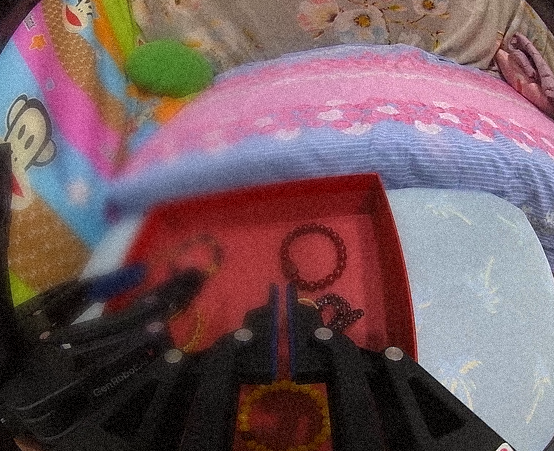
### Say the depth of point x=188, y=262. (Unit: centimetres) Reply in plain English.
I'd say 22.7 cm.

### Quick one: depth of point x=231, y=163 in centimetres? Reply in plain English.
Estimated at 28.3 cm.

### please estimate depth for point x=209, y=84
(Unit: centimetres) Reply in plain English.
Roughly 71.2 cm from the viewpoint.

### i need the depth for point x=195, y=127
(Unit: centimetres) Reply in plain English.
41.8 cm.

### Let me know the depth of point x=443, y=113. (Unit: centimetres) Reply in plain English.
25.1 cm from the camera.

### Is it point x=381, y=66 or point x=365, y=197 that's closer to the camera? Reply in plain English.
I'd say point x=365, y=197.

